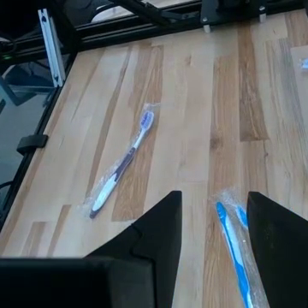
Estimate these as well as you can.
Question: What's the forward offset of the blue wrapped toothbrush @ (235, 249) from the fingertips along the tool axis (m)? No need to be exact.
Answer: 0.16 meters.

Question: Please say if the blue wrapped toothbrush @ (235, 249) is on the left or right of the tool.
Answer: Right.

